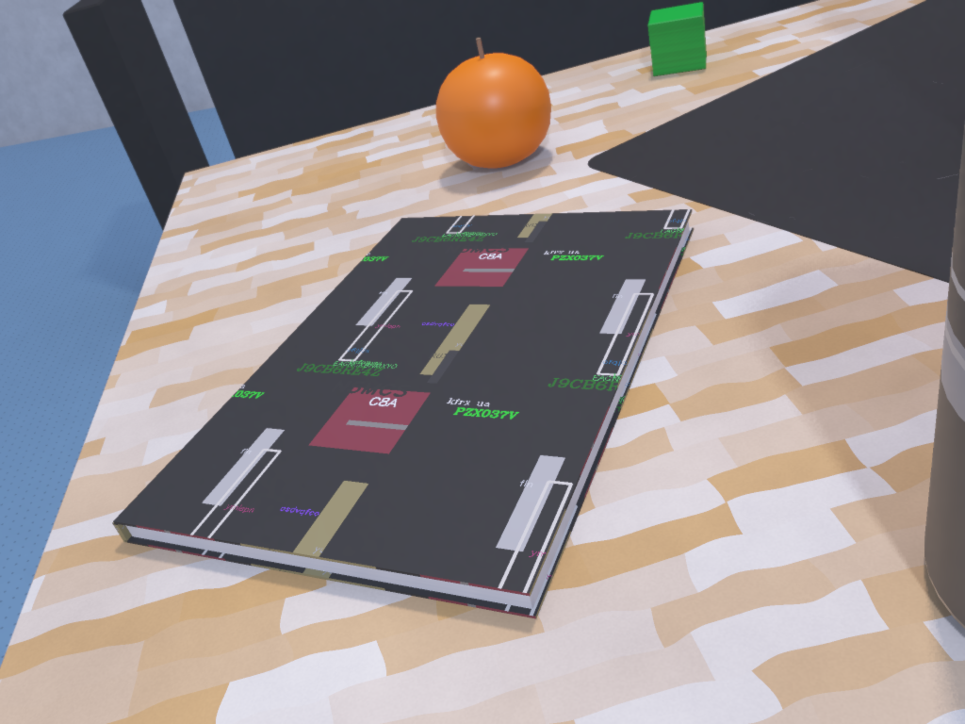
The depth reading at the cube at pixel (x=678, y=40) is 20.6 inches.
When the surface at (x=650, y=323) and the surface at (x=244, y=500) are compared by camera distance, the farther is the surface at (x=650, y=323).
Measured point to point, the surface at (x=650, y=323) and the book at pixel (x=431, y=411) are 3.5 inches apart.
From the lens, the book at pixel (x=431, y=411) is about 11.0 inches away.
